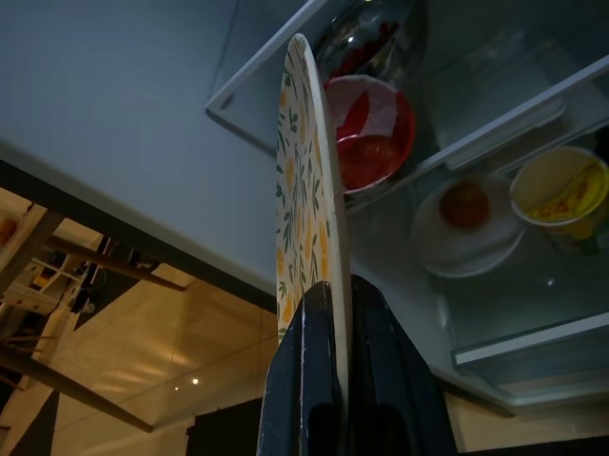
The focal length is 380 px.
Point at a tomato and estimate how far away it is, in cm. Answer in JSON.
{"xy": [466, 203], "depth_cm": 51.9}
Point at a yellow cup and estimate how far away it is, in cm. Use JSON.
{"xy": [561, 195], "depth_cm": 39.3}
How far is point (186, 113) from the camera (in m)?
0.32
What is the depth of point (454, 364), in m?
0.47
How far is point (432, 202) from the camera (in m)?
0.55
